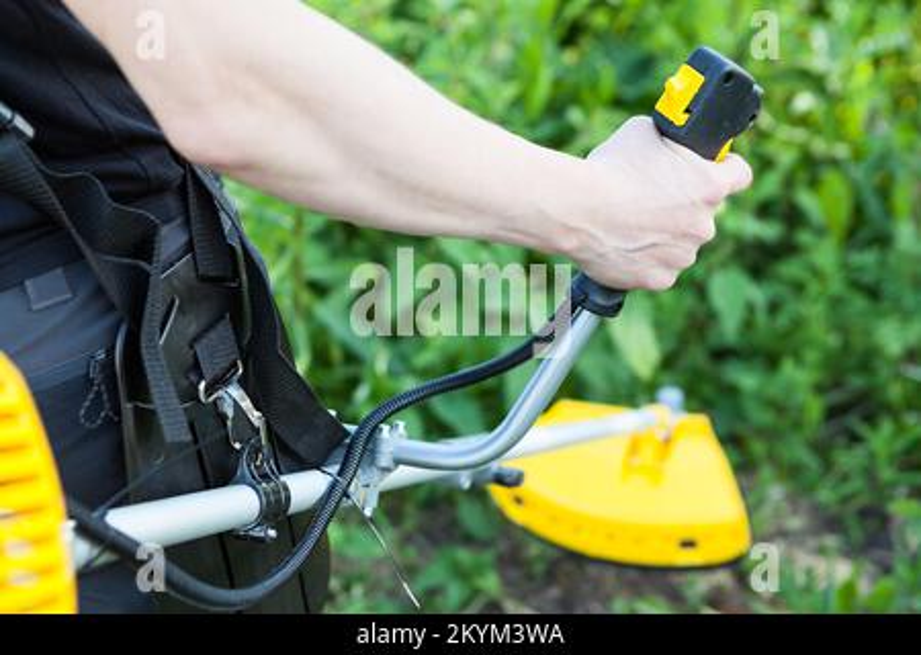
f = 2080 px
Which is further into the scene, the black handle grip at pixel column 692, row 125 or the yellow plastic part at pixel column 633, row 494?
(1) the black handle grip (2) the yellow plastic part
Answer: (2) the yellow plastic part
